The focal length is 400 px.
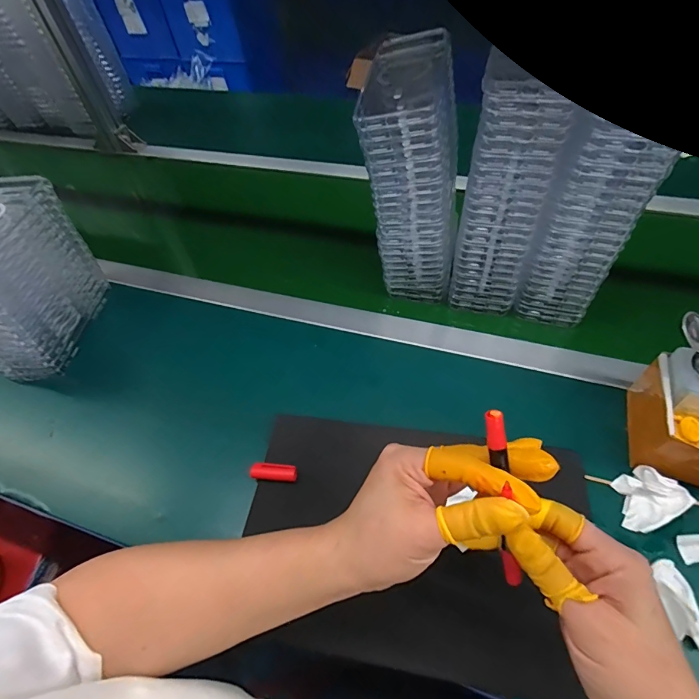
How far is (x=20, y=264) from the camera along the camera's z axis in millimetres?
449

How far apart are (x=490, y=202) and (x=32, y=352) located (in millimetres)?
548

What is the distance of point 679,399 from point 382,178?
0.341 metres

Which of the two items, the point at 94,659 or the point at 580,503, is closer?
the point at 94,659

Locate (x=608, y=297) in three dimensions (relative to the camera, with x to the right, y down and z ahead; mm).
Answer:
(374, -74, 582)

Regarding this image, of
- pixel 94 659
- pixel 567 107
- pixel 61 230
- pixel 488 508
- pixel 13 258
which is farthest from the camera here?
pixel 61 230

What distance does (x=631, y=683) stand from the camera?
0.195 meters

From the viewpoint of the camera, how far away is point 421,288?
521 millimetres

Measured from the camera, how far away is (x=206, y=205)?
784 millimetres

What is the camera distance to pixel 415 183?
41.8 cm

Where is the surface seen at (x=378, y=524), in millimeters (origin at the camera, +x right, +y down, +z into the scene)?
(16, 95, 219)

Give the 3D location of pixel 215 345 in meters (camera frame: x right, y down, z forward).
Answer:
(-0.206, -0.007, 0.620)

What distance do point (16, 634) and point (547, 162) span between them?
20.45 inches

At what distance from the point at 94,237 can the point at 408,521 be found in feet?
3.997

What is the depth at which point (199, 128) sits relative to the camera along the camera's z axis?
4.570 ft

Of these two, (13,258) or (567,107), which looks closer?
(567,107)

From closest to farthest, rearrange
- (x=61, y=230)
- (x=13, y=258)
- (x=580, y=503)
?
(x=580, y=503)
(x=13, y=258)
(x=61, y=230)

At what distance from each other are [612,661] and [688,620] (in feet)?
0.545

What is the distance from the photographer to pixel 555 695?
0.946 ft

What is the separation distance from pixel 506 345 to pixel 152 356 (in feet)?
1.623

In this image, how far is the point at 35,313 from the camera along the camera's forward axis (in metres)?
0.469

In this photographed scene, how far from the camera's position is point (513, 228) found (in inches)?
16.79

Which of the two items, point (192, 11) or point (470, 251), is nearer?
point (470, 251)
